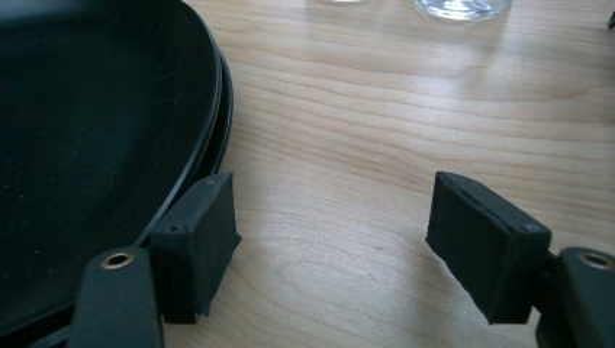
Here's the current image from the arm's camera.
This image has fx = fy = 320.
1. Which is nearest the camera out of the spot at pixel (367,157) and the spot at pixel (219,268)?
The spot at pixel (219,268).
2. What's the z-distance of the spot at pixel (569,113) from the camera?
Approximately 5.5 in.
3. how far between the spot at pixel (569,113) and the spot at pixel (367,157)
Approximately 3.7 in.
